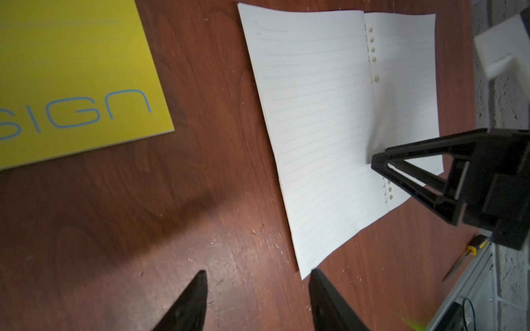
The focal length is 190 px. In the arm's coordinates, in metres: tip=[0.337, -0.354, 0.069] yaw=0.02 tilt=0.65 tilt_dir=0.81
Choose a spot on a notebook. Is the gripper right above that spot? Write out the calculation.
Notebook: at (321, 114)
Where the gripper would land: (230, 238)
Offset right in the image ≈ 0.088 m
Offset up in the image ≈ 0.096 m
Image right, in the arm's axes = (cos(yaw), sin(yaw)) = (cos(0.02), sin(0.02)) = (1.000, 0.020)
Image up, in the arm's axes = (-sin(yaw), cos(yaw)) = (-0.020, 1.000)
Move = offset right * image right + offset up * image up = 0.088 * (1.000, 0.020) + 0.096 * (-0.020, 1.000) = (0.086, 0.098) m
New position = tip + move = (0.337, -0.354) + (0.086, 0.098) = (0.423, -0.256) m
Distance to move = sqrt(0.086^2 + 0.098^2) = 0.130 m
Lined up (within 0.02 m)? 0.130 >= 0.02, so no
